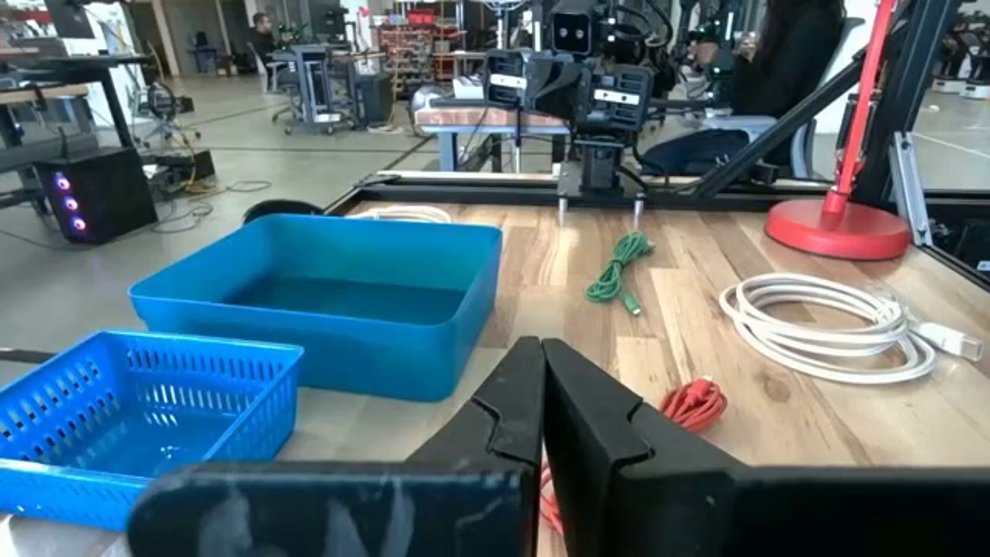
Q: Give the two-axis move, ignoring depth, that centers the gripper on the blue basket @ x=146, y=403. Give it in centimeters.
A: 24.7 centimetres to the left; 13.3 centimetres down
